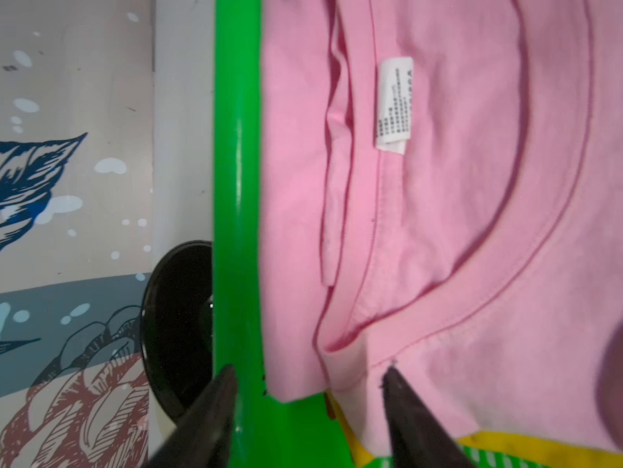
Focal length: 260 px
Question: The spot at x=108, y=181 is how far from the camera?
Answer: Roughly 275 millimeters from the viewpoint.

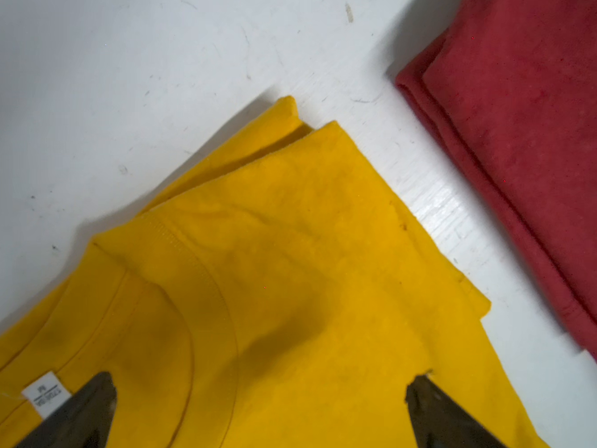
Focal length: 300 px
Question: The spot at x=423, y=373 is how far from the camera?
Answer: Roughly 146 millimeters from the viewpoint.

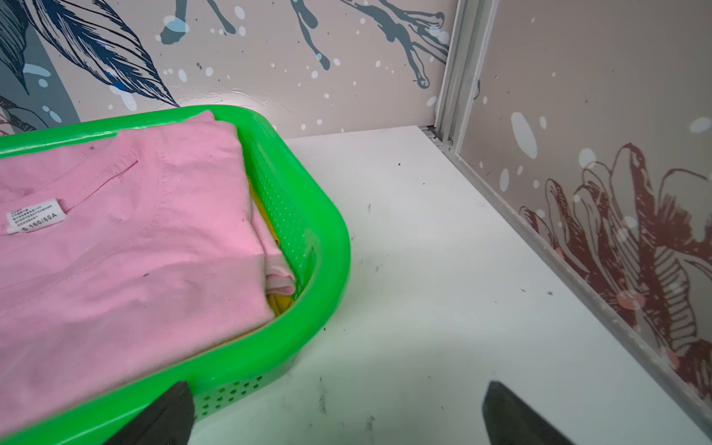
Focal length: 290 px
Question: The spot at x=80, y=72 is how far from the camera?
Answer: Roughly 380 millimeters from the viewpoint.

